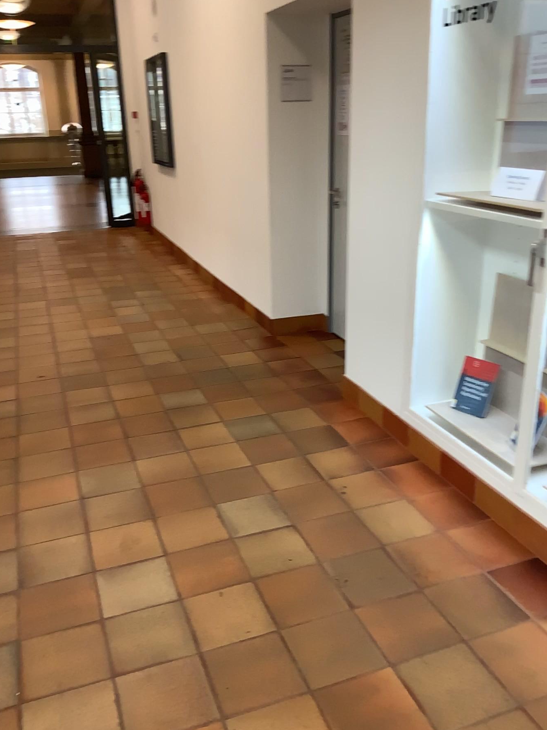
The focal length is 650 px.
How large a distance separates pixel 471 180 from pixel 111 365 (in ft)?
8.09

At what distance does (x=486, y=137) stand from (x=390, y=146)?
0.43 metres

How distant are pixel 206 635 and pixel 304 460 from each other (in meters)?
1.14

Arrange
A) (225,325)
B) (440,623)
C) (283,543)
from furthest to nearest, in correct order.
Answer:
1. (225,325)
2. (283,543)
3. (440,623)

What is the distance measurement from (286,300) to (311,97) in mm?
1380

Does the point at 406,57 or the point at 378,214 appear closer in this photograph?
the point at 406,57

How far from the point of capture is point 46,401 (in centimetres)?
365

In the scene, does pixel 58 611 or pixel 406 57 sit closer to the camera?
pixel 58 611

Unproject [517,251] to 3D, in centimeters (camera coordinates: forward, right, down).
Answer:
(285, 106, -50)

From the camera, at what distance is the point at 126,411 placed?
3529 mm

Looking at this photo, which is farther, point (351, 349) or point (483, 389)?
point (351, 349)

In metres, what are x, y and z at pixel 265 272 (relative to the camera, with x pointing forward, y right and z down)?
(4.74, -0.06, -0.67)

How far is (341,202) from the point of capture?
4494 mm

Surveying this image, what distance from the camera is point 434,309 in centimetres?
294

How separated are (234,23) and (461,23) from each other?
2.82m

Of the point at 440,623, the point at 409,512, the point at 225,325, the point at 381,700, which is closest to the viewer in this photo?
the point at 381,700

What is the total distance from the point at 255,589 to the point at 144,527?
56 centimetres

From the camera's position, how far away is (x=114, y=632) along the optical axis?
2027 millimetres

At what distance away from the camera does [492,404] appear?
2920mm

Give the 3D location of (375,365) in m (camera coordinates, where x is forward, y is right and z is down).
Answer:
(3.40, 0.53, 0.00)

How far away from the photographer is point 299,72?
4.18 metres

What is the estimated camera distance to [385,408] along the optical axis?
11.3ft

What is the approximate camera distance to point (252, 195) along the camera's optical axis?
492 cm
